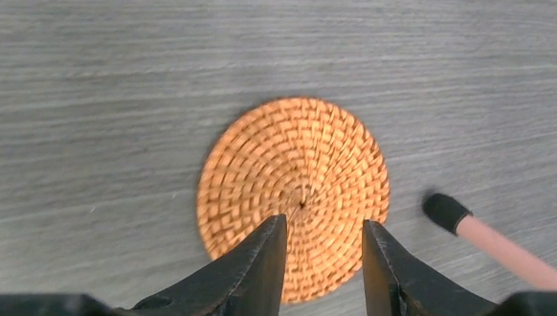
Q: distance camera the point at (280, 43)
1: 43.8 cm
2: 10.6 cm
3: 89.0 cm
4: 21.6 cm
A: 4
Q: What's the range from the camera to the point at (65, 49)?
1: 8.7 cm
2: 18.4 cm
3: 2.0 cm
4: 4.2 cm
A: 2
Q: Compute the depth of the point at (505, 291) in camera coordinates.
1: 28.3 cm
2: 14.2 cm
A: 1
